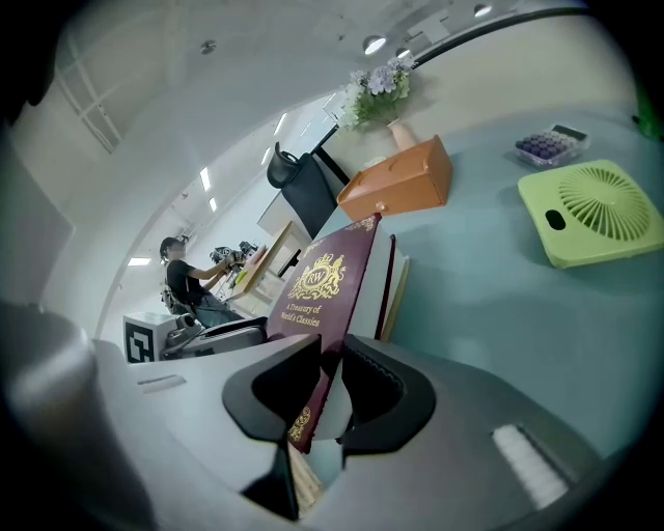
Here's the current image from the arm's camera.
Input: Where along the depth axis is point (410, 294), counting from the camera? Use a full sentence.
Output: Judging by eye, point (410, 294) is 18 centimetres from the camera.
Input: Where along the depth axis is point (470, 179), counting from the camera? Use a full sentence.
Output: Judging by eye, point (470, 179) is 21 centimetres from the camera.
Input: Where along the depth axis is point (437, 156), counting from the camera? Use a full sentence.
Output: Judging by eye, point (437, 156) is 22 centimetres from the camera.
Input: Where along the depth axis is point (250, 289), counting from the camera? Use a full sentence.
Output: Judging by eye, point (250, 289) is 102 centimetres from the camera.
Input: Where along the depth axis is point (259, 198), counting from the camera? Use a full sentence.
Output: Judging by eye, point (259, 198) is 508 centimetres from the camera.
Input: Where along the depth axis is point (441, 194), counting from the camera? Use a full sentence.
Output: Judging by eye, point (441, 194) is 22 centimetres from the camera.
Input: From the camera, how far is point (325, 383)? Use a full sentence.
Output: The camera sees point (325, 383) at a depth of 10 centimetres.
